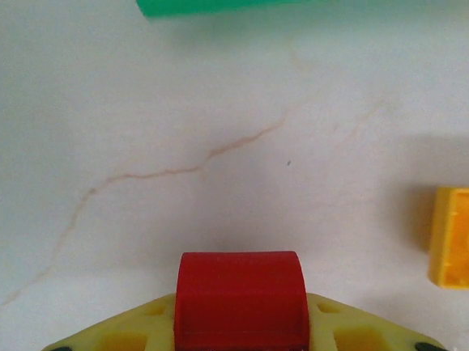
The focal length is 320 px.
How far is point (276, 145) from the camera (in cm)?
11.4
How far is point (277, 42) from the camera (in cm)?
11.0
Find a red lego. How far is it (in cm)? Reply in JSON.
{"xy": [240, 329], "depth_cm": 7.4}
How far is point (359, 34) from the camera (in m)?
0.110
